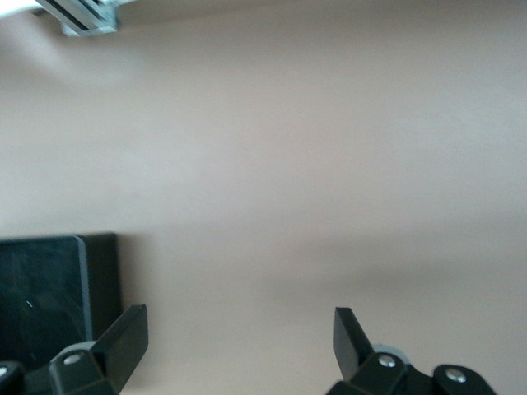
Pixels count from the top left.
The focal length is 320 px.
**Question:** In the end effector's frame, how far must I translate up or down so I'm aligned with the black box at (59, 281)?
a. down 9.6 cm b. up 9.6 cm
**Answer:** a

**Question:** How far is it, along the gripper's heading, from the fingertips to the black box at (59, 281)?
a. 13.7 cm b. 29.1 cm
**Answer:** b

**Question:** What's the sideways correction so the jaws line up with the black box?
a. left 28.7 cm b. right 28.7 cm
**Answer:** a

